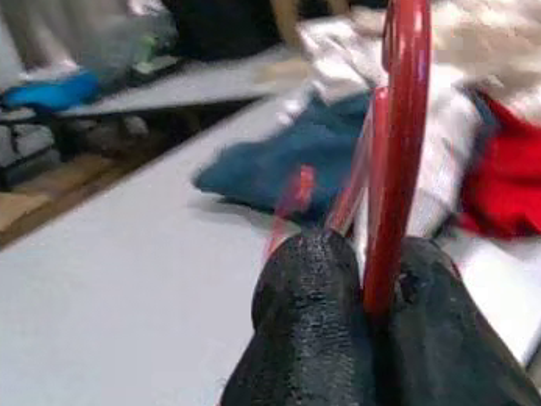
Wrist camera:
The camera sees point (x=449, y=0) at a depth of 69.3cm.
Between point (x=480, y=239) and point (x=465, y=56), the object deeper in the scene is point (x=465, y=56).
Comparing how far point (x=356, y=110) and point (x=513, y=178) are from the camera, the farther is point (x=356, y=110).
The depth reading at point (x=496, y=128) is 59.0cm.
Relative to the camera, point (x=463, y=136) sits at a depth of 54.1cm.
